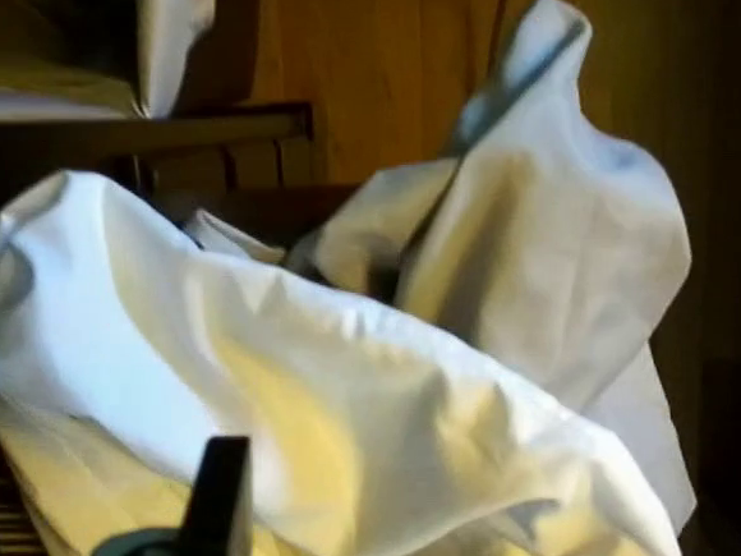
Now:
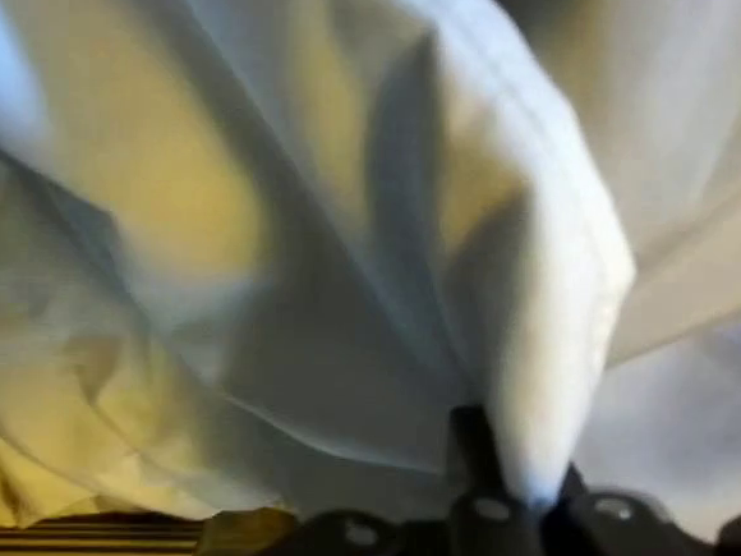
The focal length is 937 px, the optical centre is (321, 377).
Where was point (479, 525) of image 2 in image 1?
on the gripper
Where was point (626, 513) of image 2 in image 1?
on the gripper
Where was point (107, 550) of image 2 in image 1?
out of view
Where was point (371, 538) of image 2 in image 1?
on the gripper
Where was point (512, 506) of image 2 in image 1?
on the gripper
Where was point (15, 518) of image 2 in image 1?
out of view
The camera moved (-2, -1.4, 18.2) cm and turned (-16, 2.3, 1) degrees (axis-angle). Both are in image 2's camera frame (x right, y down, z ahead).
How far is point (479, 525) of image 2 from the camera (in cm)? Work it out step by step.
Match in image 1: it moves with the camera, so can't triangulate
Depth by eye ≈ 12.3 cm
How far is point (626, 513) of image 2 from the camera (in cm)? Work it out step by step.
Match in image 1: it moves with the camera, so can't triangulate
Depth by eye ≈ 12.8 cm
